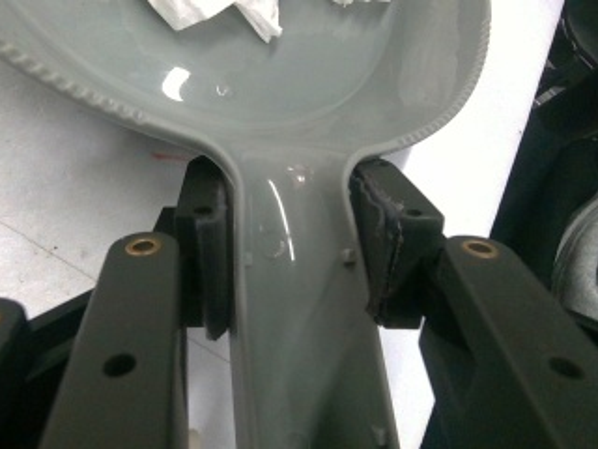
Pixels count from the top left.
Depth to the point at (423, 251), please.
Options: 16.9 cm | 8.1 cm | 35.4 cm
8.1 cm
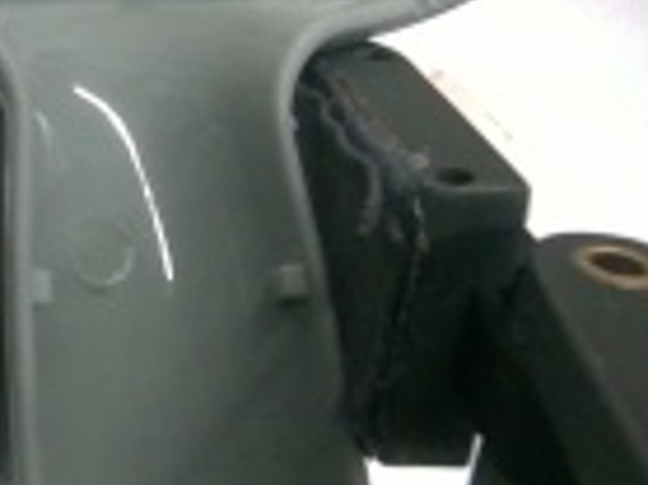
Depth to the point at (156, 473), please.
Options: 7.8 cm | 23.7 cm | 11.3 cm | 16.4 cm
7.8 cm
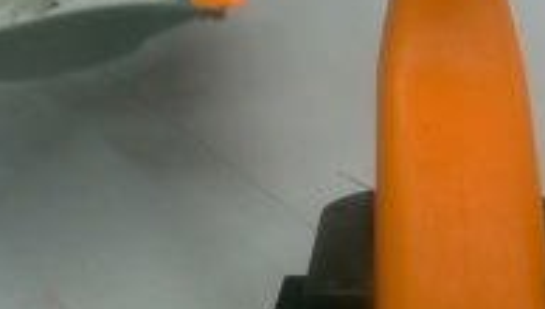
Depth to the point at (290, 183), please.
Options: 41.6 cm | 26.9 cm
26.9 cm
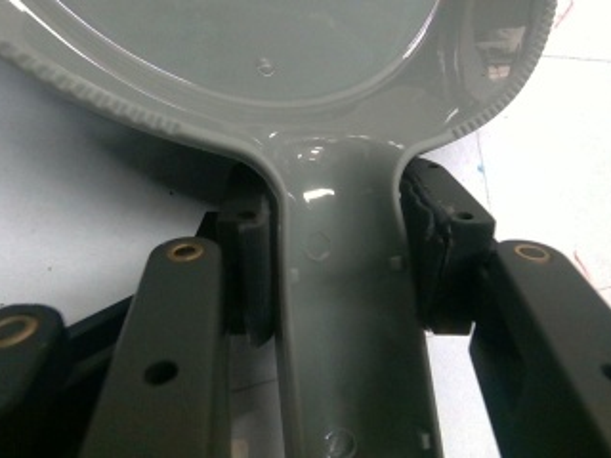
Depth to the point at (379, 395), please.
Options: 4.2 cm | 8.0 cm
8.0 cm
